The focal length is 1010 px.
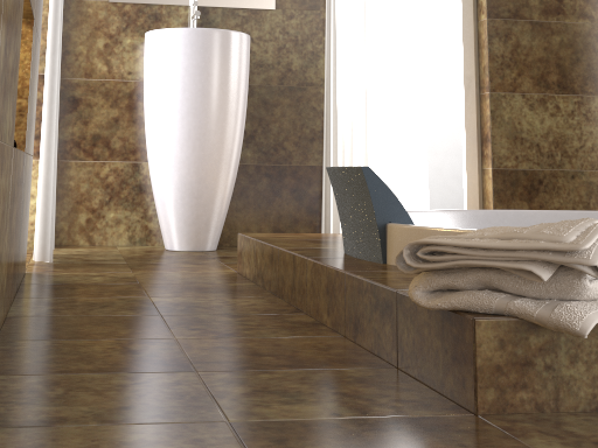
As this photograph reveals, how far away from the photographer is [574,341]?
59.1 inches

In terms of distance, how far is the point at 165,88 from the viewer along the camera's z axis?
4152 mm

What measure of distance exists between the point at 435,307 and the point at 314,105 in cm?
322

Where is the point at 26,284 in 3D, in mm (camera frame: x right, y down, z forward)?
(-764, 162, 2951)

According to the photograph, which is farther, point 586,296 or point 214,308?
point 214,308

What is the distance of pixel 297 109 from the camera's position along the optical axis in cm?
467

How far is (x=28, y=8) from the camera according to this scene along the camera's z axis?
8.17 feet

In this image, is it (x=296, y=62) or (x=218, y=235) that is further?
(x=296, y=62)

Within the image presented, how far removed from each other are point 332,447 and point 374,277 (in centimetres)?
75

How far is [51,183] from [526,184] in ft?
7.96

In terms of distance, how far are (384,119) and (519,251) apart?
3.29 metres

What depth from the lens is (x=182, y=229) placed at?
4244 mm

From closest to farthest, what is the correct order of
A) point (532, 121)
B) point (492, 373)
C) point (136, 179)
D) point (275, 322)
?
point (492, 373) < point (275, 322) < point (136, 179) < point (532, 121)

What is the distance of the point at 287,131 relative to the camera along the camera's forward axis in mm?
4665

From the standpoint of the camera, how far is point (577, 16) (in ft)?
16.3

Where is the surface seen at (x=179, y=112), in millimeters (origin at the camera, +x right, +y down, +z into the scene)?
(-487, -442, 4139)

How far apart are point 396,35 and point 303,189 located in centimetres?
85

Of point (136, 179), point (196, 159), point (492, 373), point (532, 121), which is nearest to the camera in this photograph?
point (492, 373)

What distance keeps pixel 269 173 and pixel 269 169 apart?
0.02m

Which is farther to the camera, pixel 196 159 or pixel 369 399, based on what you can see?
pixel 196 159

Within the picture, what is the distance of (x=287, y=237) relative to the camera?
322 centimetres

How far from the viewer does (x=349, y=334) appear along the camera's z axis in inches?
82.2

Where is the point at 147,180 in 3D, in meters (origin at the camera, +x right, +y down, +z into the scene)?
(-0.67, -0.19, 4.54)
